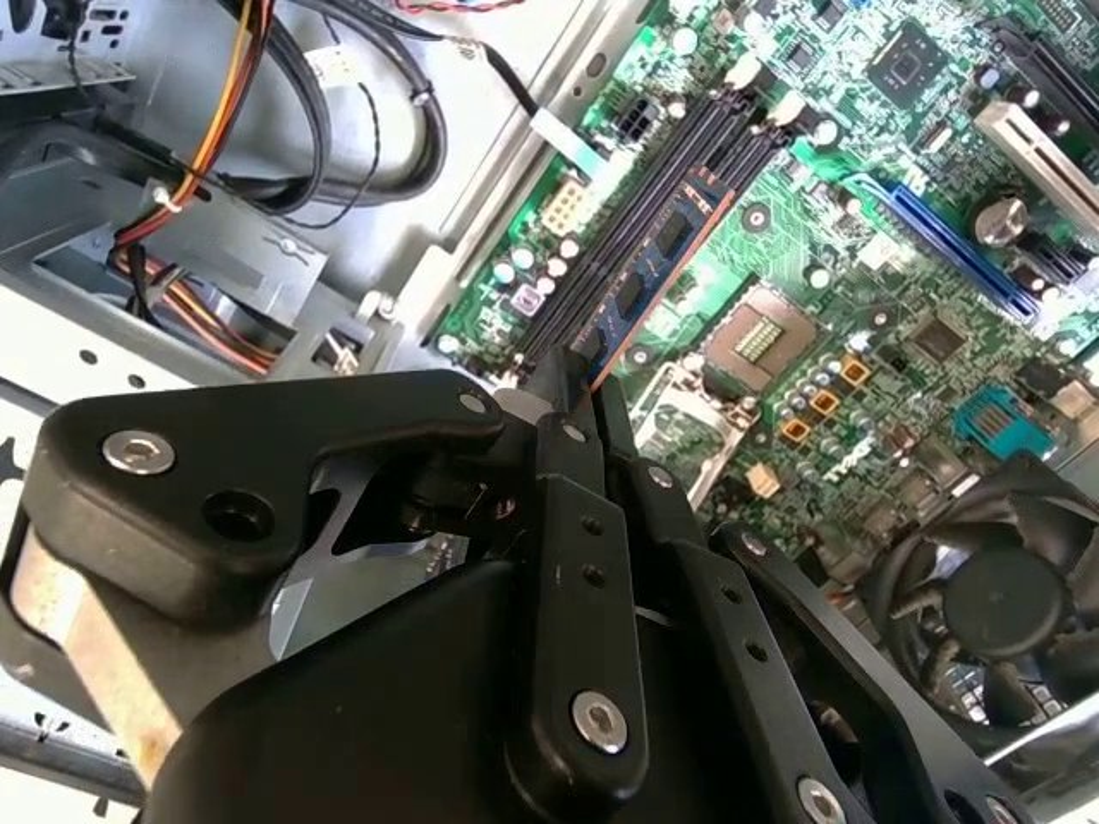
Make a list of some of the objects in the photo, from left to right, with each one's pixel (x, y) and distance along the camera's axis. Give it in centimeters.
black cable: [136, 256], 23.2 cm
black cable: [160, 158], 22.0 cm
orange and black wire: [179, 296], 26.9 cm
black cable: [292, 194], 25.8 cm
black cable: [430, 163], 26.9 cm
black cable: [529, 105], 24.5 cm
green computer motherboard: [898, 302], 29.2 cm
black cooling fan: [1003, 584], 25.2 cm

